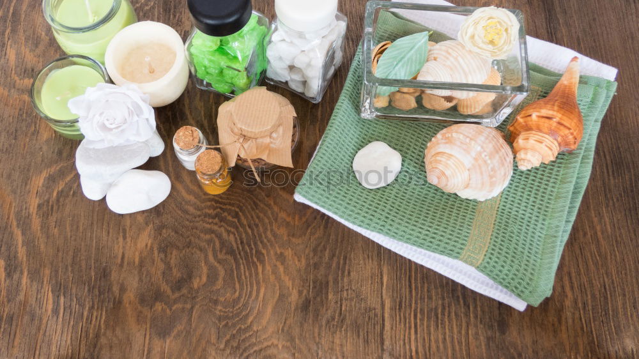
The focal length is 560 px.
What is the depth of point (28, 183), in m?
0.486
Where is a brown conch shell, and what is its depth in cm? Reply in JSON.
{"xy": [549, 123], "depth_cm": 43.8}
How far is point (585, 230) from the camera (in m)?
0.485
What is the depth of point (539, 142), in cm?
43.8
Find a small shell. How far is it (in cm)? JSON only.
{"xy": [469, 161], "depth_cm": 43.2}
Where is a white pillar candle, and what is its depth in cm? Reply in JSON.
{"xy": [149, 61], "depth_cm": 47.3}
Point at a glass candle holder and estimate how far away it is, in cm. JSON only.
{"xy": [64, 90], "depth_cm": 47.6}
